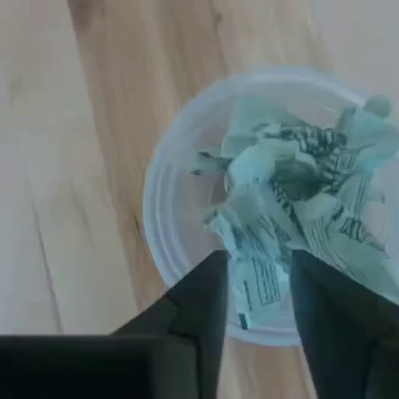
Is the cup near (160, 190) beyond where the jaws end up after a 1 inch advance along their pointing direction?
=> yes
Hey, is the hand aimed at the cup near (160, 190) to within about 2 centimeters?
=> no
